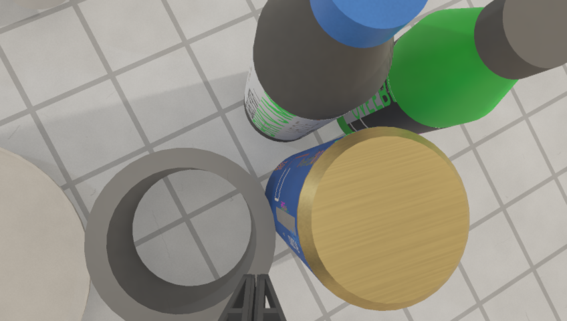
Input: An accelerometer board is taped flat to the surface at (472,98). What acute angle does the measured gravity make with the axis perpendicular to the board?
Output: 66°
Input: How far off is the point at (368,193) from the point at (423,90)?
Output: 56 millimeters
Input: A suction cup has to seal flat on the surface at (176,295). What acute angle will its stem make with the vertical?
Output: 90°
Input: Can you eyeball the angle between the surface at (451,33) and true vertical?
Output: 24°
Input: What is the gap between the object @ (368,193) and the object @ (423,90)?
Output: 18 millimeters
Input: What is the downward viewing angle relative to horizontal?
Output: 81°
